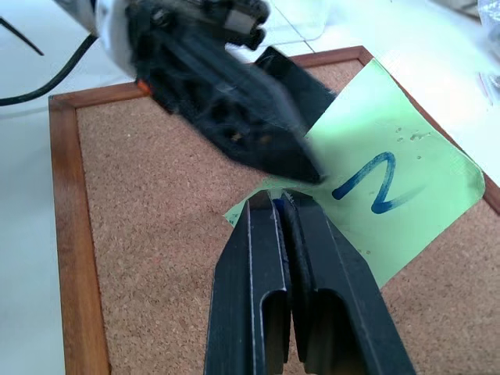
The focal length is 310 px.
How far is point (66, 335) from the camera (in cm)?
14.6
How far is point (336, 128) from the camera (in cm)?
11.0
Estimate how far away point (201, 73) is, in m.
0.107
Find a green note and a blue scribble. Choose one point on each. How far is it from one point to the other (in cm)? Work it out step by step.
Green note: pixel (400, 183), depth ≈ 10.5 cm
Blue scribble: pixel (380, 206), depth ≈ 10.7 cm
Difference in the image plane ≈ 1.0 cm
Depth difference = 10.7 − 10.5 = 0.2 cm
Straight-line distance = √(difference in the image plane² + depth difference²) = √(1.0² + 0.2²) = 1.0 cm
